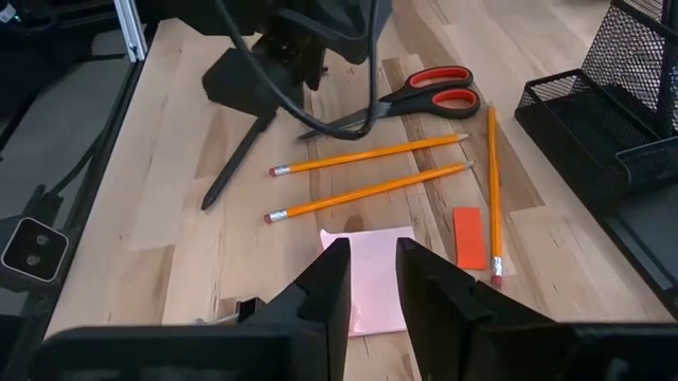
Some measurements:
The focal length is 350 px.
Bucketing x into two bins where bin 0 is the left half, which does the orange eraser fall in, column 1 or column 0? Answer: Column 1.
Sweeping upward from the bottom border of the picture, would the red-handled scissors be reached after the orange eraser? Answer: Yes.
